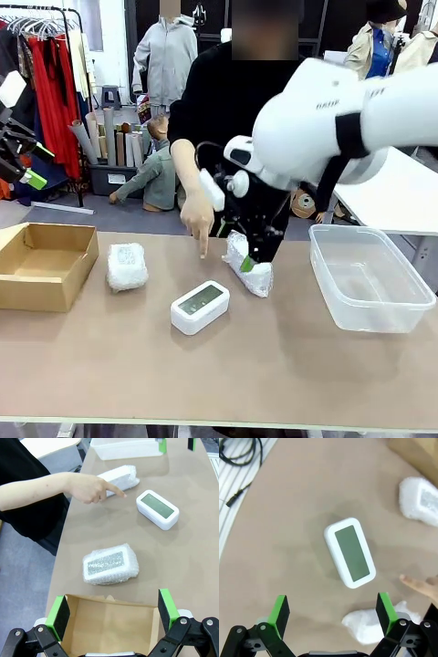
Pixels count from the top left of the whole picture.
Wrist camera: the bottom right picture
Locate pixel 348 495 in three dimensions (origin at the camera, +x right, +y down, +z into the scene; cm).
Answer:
(4.4, -11.6, 35.6)

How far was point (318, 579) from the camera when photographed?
36.0cm

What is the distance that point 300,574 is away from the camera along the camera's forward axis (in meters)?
0.351

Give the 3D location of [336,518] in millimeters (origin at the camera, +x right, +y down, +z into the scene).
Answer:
(17, -64, 355)

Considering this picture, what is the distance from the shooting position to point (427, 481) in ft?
1.040

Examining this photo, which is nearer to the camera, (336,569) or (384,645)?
(384,645)

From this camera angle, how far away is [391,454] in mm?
368

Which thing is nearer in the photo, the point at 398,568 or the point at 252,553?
the point at 252,553

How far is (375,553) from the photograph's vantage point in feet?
1.253

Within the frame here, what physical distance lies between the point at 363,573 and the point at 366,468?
24.3cm

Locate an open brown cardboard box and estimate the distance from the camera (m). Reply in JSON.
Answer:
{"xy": [430, 458], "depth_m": 0.312}

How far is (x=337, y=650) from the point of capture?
38.9 centimetres

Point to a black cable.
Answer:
(239, 451)

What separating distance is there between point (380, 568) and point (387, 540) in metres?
0.071

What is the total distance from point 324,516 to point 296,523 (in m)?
0.059

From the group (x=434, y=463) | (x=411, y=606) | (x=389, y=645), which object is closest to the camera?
(x=389, y=645)

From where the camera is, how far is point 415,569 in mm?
413

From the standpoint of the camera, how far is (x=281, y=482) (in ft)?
1.068

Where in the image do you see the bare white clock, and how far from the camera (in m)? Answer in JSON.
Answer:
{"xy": [349, 552], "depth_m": 0.320}

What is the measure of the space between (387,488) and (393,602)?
11.56 inches
